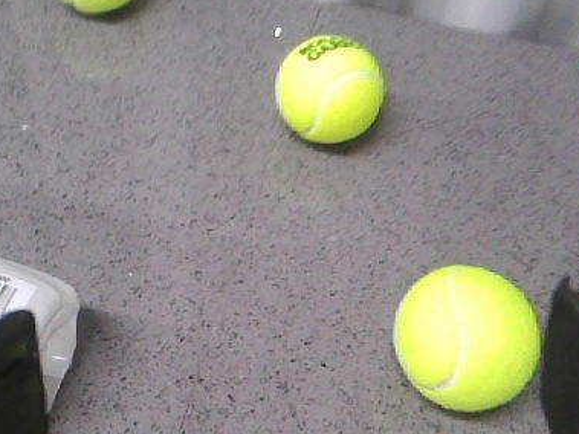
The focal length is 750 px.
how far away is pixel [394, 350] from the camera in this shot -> 0.393m
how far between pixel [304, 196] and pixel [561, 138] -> 0.189m
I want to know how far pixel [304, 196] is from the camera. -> 0.453m
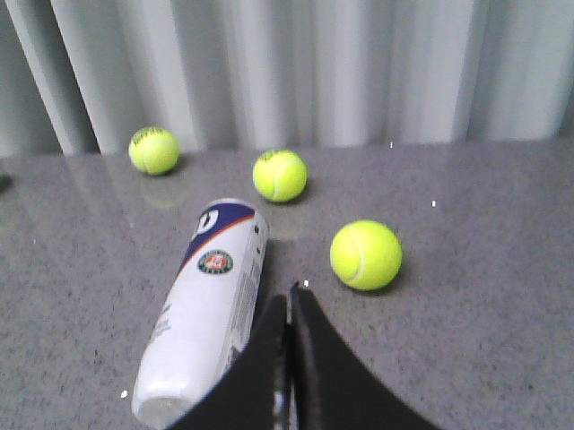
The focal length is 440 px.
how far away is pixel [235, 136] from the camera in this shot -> 0.723m
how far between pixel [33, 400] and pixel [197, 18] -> 0.484m
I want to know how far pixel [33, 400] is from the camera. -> 0.352m
